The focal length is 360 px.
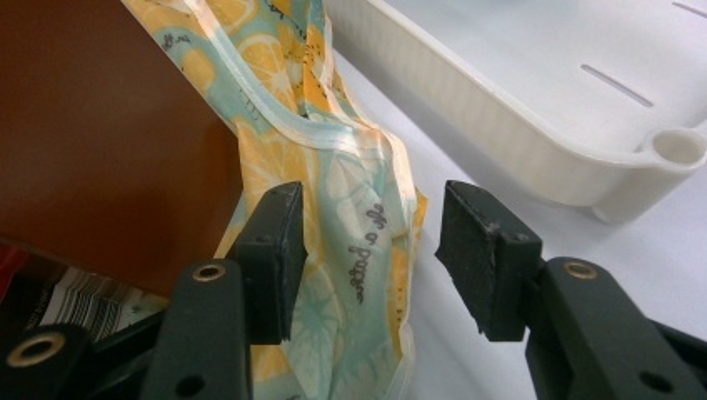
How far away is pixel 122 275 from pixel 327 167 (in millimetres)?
57

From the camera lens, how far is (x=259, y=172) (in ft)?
0.35

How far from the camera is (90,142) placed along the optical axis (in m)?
0.07

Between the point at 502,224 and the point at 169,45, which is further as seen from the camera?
the point at 169,45

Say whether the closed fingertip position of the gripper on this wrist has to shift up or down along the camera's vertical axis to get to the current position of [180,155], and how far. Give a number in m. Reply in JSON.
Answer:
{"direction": "up", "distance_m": 0.018}

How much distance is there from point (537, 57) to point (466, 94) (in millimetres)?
66

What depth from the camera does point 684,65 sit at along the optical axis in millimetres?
163

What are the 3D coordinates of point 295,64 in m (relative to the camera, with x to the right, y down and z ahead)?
(-0.023, -0.055, 0.146)

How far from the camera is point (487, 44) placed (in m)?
0.19

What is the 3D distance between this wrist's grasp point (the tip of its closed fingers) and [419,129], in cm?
7.8

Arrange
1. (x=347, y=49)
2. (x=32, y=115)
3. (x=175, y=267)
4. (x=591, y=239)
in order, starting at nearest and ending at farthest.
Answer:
(x=32, y=115) → (x=175, y=267) → (x=591, y=239) → (x=347, y=49)

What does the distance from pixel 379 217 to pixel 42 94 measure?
72 mm

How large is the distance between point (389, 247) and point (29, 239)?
7.2cm

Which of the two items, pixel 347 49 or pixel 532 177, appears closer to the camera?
pixel 532 177

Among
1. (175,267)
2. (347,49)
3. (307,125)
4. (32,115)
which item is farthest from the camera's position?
(347,49)

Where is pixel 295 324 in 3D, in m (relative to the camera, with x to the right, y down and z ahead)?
(-0.015, 0.032, 0.093)

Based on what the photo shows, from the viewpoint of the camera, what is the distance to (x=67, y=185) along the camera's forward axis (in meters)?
0.07

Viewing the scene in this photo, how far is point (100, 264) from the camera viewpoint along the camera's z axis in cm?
7.4

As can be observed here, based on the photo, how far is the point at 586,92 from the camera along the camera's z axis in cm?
16.5

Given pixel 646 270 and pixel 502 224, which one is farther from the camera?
pixel 646 270

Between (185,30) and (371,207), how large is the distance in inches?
4.00

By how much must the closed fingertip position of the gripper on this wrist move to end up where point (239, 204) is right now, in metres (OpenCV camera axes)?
(-0.045, -0.005, 0.003)

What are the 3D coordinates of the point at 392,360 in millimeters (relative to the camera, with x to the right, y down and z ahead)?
(10, 39, 88)

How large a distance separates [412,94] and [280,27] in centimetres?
7.2

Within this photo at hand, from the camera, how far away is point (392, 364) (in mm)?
88

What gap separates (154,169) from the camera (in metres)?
0.09

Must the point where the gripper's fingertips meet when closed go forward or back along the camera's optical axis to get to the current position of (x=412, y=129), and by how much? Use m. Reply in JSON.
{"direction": "forward", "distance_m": 0.063}
